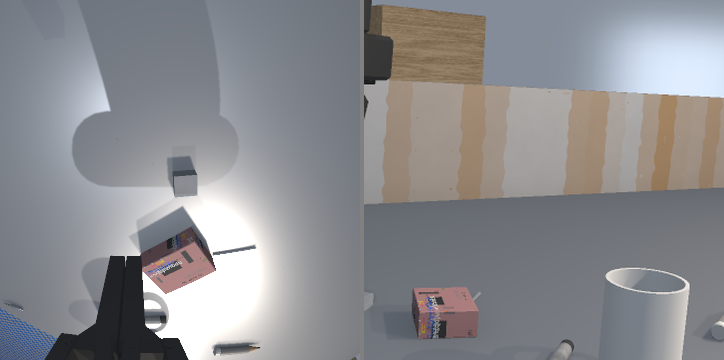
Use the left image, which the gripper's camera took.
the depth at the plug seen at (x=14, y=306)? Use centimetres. Maybe 30.9 centimetres.
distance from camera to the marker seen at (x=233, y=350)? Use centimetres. Approximately 40.5 centimetres.
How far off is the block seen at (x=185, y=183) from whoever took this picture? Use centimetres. Depth: 23.9 centimetres.
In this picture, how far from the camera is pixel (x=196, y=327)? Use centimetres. Looks like 37.0 centimetres.
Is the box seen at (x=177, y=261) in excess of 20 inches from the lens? no
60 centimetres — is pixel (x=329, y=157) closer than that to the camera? yes
